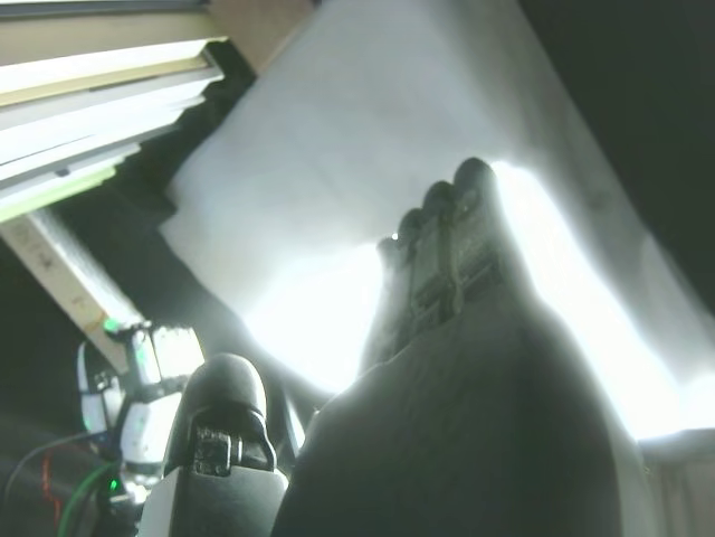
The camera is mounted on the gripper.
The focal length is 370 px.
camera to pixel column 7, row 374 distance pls ~62.6 cm
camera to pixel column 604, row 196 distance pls ~42.9 cm
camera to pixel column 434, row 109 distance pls ~32.7 cm
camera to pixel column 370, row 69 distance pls ~32.6 cm
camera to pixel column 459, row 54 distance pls ~29.7 cm
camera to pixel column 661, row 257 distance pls ~48.0 cm
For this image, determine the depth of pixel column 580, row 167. ~39.8 cm
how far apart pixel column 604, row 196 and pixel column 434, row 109 ~24.3 cm
